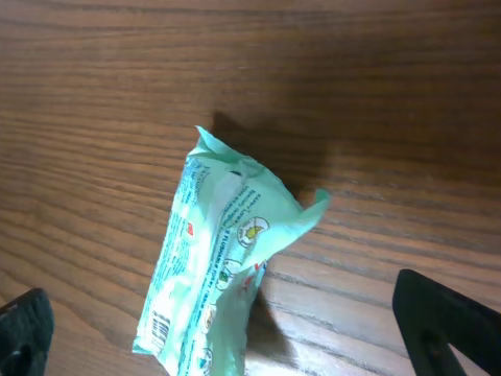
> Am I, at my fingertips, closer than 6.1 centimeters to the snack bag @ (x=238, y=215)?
Yes.
